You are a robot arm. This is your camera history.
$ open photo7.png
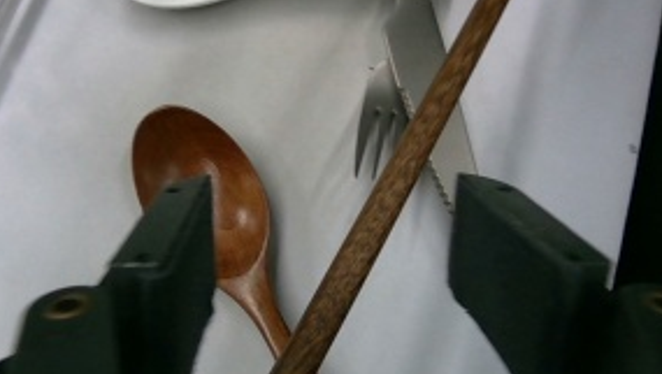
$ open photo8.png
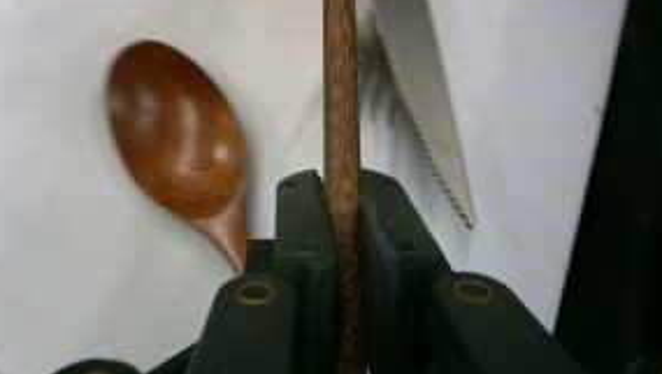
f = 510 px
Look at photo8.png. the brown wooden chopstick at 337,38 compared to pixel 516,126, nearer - the brown wooden chopstick at 337,38
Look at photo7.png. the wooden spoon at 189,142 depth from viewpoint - 0.173m
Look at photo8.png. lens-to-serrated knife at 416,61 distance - 0.176m
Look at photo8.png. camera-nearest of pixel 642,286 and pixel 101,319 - pixel 101,319
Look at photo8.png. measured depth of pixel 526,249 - 0.179m
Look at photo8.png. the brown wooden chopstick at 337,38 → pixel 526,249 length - 0.108m
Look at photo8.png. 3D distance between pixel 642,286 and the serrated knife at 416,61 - 0.126m
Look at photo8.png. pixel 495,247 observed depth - 0.179m
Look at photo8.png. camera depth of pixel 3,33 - 0.183m
